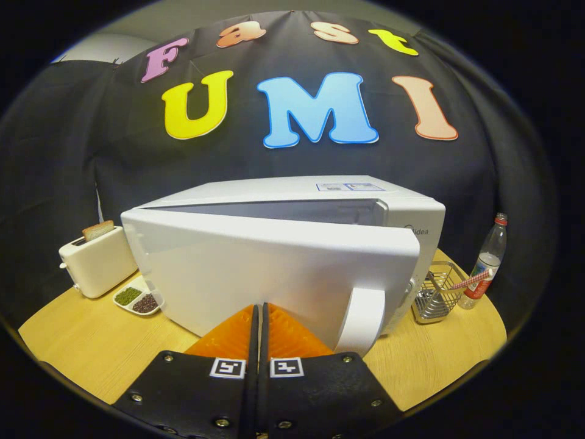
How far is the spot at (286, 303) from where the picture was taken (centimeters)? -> 13.1 cm
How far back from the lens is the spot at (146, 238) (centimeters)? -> 17.8 cm
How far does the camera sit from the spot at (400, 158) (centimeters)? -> 48.5 cm
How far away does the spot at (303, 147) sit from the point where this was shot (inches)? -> 21.6 in
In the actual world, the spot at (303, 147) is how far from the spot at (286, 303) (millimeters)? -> 522 mm
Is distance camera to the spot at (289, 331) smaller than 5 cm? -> no
